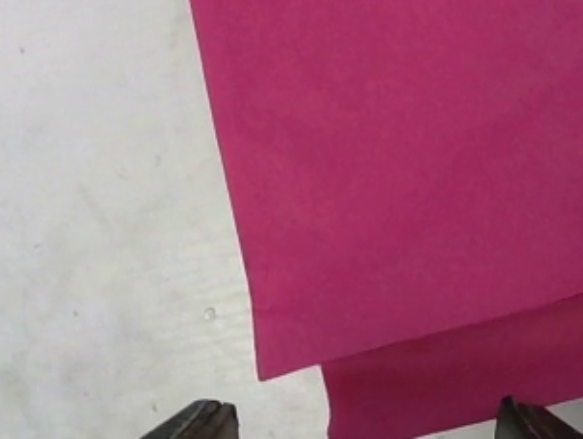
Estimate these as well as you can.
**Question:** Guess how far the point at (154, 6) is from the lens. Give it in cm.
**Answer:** Depth: 26.4 centimetres.

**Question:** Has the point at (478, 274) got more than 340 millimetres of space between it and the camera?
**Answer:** No.

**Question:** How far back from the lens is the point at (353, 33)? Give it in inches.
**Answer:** The camera is 7.3 inches from the point at (353, 33).

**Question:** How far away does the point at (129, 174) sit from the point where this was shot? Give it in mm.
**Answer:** I'd say 265 millimetres.

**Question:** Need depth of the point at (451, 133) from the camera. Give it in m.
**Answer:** Estimated at 0.168 metres.

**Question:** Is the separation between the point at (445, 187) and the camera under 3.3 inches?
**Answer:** No.

